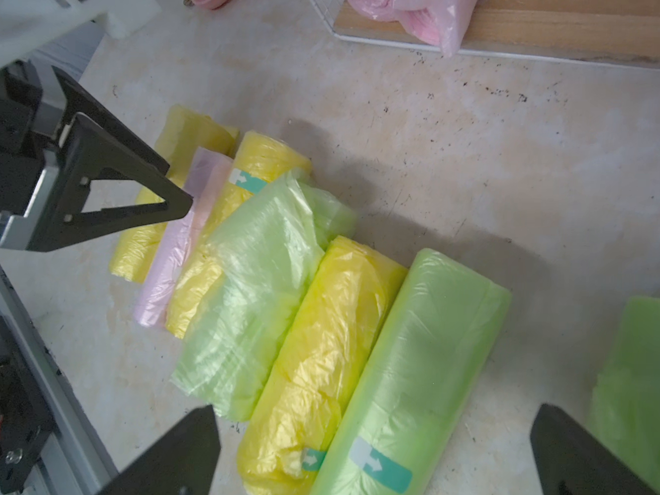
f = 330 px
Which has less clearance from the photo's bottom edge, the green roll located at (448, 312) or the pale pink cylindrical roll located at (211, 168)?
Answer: the green roll
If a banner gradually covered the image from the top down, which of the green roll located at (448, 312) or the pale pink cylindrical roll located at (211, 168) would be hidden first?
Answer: the pale pink cylindrical roll
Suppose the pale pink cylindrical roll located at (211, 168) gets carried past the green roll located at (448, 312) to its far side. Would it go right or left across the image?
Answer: right
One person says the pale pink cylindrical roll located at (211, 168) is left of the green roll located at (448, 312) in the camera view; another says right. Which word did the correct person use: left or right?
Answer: left
